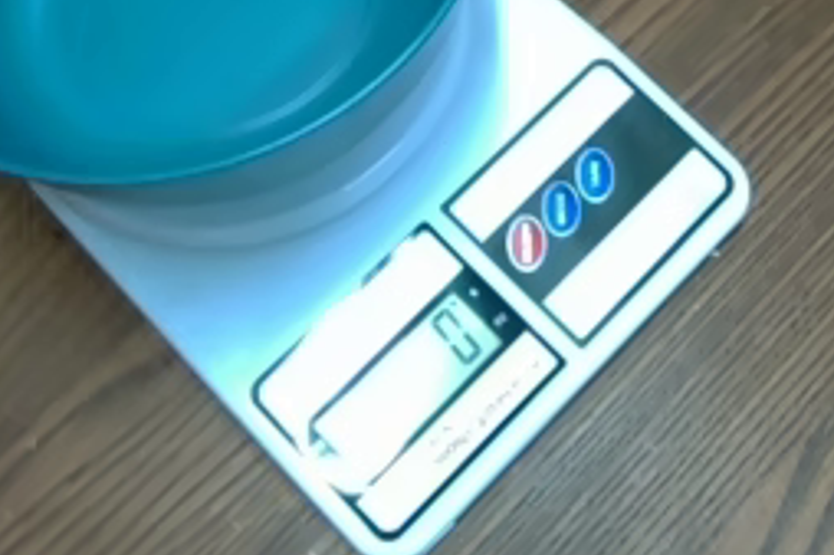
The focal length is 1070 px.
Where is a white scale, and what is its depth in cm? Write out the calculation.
Location: (395, 297)
Opposite edges: (213, 389), (582, 20)
Apparent size = √((582 - 213)² + (389 - 20)²) = 522 px
Real size ≈ 15.1 cm
Depth = focal length · real size / apparent size = 1070 · 15.1 / 522 = 31.0 cm
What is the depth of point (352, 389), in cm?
28.8
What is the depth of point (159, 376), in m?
0.309
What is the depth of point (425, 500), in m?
0.280
